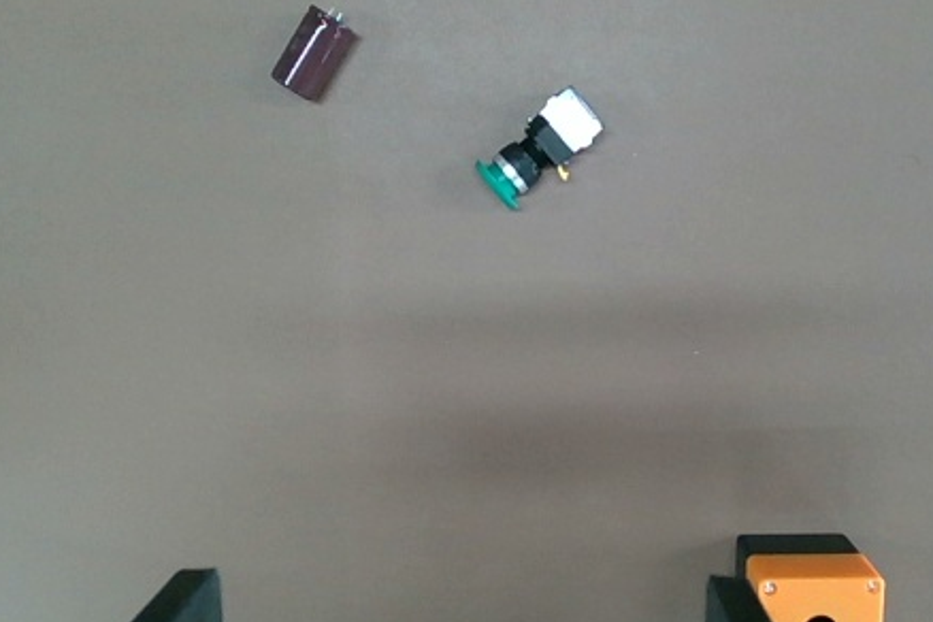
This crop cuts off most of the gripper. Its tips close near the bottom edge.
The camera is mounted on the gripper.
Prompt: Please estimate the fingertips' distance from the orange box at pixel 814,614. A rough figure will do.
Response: 42 centimeters away.

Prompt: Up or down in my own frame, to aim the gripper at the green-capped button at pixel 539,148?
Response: You'd move up.

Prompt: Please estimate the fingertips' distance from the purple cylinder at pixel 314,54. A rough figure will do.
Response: 41 centimeters away.

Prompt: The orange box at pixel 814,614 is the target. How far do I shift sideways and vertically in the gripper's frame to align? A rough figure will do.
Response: The gripper should go 19 centimeters to the right and 18 centimeters down.

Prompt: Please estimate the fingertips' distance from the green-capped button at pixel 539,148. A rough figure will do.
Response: 37 centimeters away.

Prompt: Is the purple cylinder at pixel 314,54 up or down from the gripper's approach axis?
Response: Shift up.

